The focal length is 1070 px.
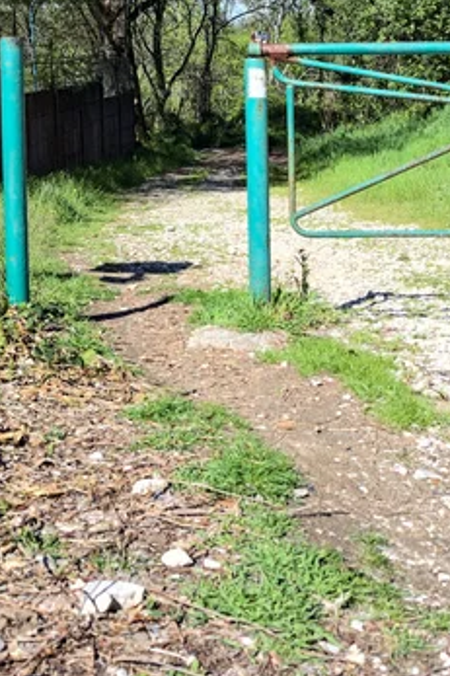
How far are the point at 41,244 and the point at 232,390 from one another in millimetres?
4207

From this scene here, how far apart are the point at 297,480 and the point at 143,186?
37.9ft

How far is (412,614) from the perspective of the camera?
2941 mm

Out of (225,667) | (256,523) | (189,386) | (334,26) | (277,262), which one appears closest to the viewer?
(225,667)

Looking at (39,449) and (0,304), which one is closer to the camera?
(39,449)

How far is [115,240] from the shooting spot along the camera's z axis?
9.41 metres

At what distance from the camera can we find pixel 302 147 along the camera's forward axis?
59.6 ft

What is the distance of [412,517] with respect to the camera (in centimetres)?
360

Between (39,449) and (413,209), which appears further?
(413,209)

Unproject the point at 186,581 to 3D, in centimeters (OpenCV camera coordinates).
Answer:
(-11, 68, 308)

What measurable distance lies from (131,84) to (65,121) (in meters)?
4.94

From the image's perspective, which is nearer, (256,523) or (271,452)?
(256,523)

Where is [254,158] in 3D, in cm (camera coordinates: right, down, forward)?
(16, -100, 592)

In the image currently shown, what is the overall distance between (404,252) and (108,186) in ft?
20.3

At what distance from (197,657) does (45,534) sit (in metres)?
0.80

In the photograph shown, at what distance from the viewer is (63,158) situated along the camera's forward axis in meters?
14.8

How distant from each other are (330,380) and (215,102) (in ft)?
96.9

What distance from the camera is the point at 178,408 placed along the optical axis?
4499mm

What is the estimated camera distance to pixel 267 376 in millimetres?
5066

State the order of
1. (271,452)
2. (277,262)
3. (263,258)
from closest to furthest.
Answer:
(271,452) < (263,258) < (277,262)

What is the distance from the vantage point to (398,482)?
3905 millimetres

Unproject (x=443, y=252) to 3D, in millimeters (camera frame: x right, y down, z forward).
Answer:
(1740, -682, 8436)

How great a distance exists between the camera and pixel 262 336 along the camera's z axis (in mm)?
5724
